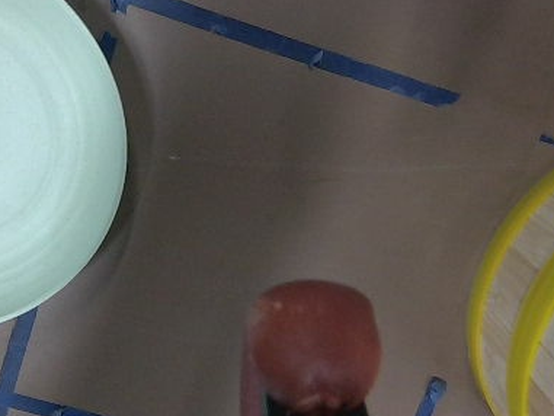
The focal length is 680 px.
Has the surface at (x=534, y=114) got more than 20cm of space between it and the camera?
(a) Yes (b) No
a
From where this photo was taken, how far away is the surface at (x=71, y=200)?
(a) 18.7cm (b) 71.4cm (c) 36.5cm
c
How far is the surface at (x=111, y=242) from where the picture was taken?
(a) 38.3cm (b) 24.6cm (c) 59.6cm
a
I want to know how far the surface at (x=6, y=351) is from the camera.
(a) 12.9cm (b) 22.8cm (c) 40.3cm (d) 71.1cm
c
How far back from the lens is the surface at (x=195, y=265)?
(a) 39.2cm (b) 57.0cm
a
